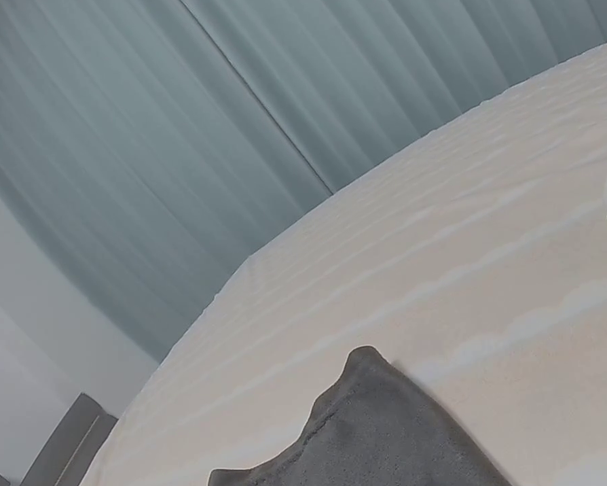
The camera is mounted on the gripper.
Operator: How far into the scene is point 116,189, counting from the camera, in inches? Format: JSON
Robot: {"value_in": 72.2}
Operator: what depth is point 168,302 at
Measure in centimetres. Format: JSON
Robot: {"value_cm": 207.8}
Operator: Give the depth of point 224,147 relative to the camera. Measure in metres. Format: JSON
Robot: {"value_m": 1.560}
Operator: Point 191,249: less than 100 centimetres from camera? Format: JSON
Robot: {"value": false}
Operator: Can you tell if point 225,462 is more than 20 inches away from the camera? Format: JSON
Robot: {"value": false}
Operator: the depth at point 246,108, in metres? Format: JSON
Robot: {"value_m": 1.459}
